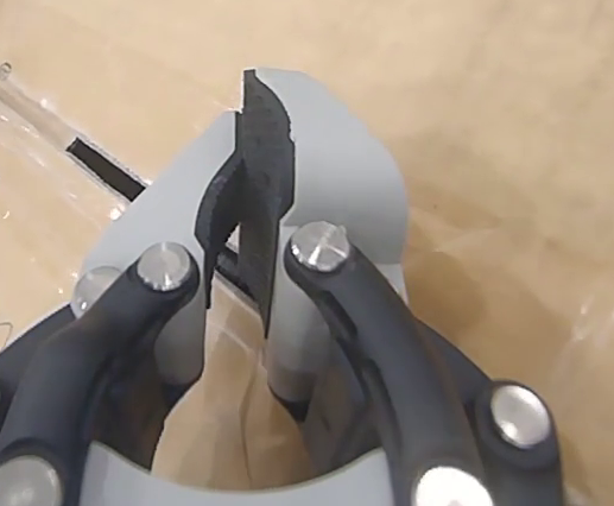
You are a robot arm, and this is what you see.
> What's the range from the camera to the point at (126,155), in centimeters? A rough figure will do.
Approximately 16 cm
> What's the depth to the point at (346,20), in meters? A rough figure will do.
Approximately 0.14 m
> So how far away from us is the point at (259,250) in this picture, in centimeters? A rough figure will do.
Approximately 11 cm
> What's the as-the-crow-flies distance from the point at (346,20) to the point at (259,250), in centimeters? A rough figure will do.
Approximately 7 cm
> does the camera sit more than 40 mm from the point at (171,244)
Yes
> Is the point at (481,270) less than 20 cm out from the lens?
Yes
